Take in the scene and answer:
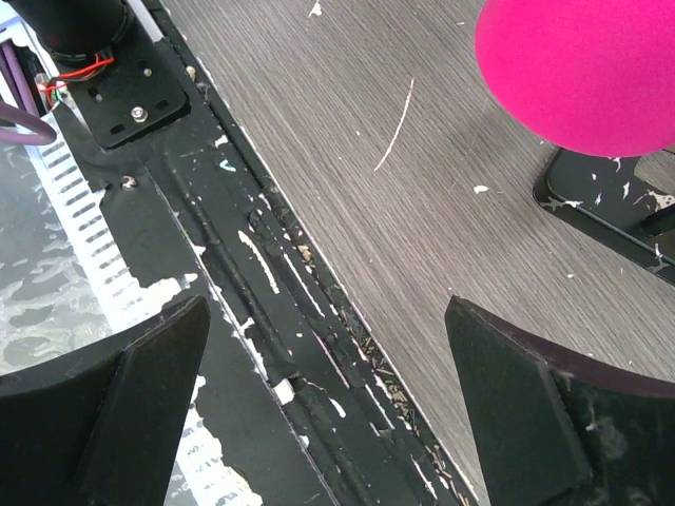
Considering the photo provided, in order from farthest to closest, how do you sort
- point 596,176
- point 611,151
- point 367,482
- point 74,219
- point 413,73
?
1. point 413,73
2. point 74,219
3. point 596,176
4. point 367,482
5. point 611,151

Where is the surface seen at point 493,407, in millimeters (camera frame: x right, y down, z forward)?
(43, 40, 109)

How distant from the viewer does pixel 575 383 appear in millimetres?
74

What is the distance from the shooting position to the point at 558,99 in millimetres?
125

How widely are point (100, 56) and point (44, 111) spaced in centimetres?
6.0

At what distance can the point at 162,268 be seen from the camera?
269mm

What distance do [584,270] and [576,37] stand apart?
0.632 feet

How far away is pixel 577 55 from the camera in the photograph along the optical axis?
114 mm

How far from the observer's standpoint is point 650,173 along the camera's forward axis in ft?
0.914

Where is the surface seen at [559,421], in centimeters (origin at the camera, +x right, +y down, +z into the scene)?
(4.3, 3.1, 7.8)

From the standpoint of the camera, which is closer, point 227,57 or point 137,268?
point 137,268

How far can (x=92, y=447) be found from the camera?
8.0 centimetres

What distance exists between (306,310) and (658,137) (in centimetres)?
19.3

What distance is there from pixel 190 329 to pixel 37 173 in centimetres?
24.0

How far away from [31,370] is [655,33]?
0.161 m

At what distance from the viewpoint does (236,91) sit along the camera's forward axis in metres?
0.305

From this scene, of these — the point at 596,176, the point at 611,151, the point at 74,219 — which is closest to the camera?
the point at 611,151

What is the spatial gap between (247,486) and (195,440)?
40mm

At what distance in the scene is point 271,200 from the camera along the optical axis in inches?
11.12

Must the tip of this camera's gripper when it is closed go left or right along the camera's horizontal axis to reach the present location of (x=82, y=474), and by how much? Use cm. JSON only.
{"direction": "left", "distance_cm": 4.4}

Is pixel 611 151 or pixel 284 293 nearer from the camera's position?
pixel 611 151

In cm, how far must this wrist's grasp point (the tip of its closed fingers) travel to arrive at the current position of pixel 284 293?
12.0

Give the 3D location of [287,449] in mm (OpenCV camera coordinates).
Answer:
(-26, 112, 240)

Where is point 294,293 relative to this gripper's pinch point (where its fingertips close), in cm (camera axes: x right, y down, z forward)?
(-2.2, 0.5, 11.7)

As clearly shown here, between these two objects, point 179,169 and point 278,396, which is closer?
point 278,396

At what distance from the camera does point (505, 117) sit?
29.3 centimetres

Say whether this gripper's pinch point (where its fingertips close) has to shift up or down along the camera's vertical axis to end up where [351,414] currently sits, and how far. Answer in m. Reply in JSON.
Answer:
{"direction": "down", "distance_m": 0.076}
